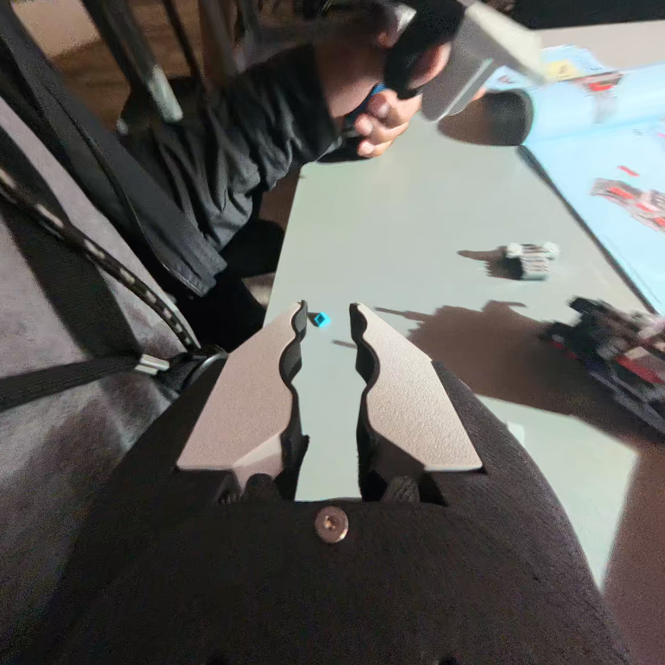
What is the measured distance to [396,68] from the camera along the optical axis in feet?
0.648

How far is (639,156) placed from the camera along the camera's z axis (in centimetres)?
24.4

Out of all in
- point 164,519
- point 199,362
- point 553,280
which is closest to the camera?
point 164,519

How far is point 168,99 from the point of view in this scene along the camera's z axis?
4.057 feet

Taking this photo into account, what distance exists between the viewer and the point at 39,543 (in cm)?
9.3

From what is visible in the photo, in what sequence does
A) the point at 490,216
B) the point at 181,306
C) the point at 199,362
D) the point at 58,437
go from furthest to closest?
1. the point at 181,306
2. the point at 490,216
3. the point at 199,362
4. the point at 58,437

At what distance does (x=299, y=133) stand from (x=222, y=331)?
20.3 cm

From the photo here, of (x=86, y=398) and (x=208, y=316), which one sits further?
(x=208, y=316)

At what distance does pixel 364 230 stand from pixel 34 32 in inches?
151.97

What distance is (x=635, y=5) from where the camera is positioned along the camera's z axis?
2.635ft

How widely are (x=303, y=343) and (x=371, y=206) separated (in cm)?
14.4

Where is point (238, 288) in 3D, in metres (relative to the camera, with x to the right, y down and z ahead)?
(-0.101, -0.047, 0.299)

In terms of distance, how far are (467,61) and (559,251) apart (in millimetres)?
145

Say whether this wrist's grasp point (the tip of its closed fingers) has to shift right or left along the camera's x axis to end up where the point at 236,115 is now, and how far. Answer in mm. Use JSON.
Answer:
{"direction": "left", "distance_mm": 85}

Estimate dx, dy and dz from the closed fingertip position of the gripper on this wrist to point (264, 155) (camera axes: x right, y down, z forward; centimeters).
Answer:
(-6.2, -15.2, 10.9)

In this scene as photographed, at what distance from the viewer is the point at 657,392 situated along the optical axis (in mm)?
133

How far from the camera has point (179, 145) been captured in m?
0.256

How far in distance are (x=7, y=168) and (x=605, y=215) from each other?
1.177 ft

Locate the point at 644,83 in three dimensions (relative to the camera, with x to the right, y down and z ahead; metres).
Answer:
(0.268, -0.213, 0.239)

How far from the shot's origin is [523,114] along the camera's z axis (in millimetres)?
289

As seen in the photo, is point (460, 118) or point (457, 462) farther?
point (460, 118)

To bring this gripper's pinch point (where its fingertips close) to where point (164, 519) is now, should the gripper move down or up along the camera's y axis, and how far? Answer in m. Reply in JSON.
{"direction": "down", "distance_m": 0.051}

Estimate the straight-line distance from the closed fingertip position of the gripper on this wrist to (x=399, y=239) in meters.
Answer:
0.114

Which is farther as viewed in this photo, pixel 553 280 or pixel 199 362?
pixel 553 280

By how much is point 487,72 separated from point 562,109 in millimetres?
83

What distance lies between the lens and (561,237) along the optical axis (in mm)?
215

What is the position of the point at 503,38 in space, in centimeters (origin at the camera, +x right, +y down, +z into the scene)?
(10.1, -17.3, 16.5)
